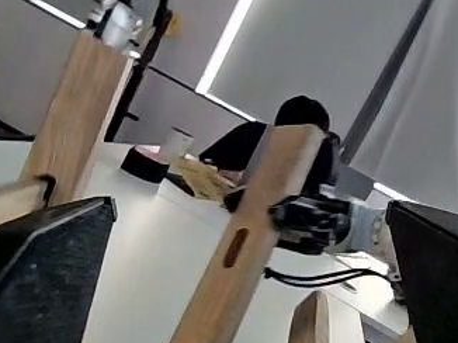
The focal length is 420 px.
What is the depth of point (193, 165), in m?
1.06
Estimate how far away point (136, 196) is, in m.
0.81
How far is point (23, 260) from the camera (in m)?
0.06
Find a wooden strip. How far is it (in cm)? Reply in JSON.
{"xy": [72, 131], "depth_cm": 25.3}
